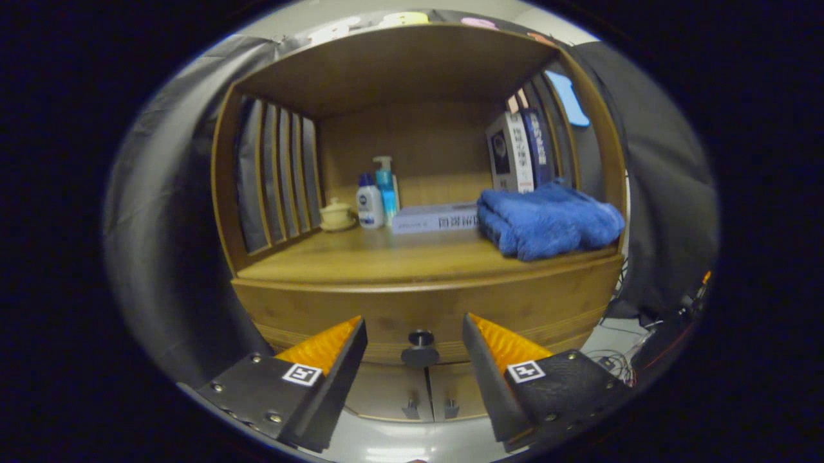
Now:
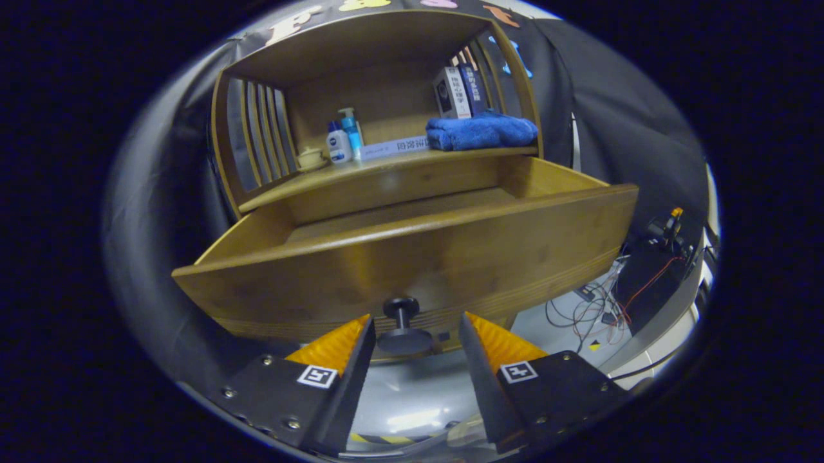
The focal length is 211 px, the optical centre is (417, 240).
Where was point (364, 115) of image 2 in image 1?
[403, 167]
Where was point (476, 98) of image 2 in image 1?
[542, 160]
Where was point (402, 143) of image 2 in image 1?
[445, 219]
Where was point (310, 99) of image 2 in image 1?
[343, 138]
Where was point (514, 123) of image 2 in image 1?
[601, 217]
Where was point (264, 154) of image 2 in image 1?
[276, 205]
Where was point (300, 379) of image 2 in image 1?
on the gripper
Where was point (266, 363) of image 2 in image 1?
on the gripper
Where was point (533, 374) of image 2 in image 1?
on the gripper
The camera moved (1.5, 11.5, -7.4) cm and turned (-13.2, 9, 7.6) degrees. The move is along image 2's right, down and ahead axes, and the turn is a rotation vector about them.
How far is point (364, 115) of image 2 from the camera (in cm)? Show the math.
Same point in image 1: (403, 167)
Lens distortion: too large to triangulate
Depth ≈ 49.4 cm
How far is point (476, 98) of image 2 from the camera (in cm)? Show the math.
Same point in image 1: (542, 160)
Lens distortion: too large to triangulate
Depth ≈ 36.0 cm
